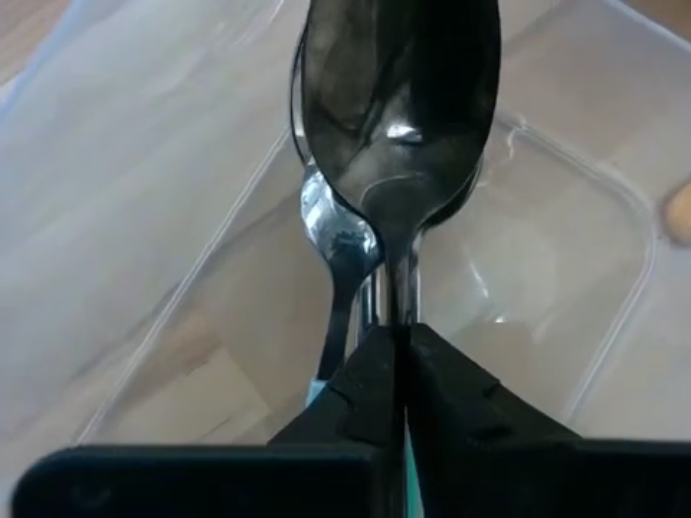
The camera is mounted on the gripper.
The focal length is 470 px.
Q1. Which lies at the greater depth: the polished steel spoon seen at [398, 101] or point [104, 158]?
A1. point [104, 158]

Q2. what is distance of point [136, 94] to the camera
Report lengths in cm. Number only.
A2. 14.5

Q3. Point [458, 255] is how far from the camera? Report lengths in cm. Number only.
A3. 14.3

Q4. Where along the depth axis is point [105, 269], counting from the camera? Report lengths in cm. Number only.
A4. 14.1

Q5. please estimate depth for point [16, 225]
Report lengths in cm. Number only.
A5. 14.1

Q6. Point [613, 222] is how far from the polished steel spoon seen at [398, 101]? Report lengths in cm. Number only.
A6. 9.0

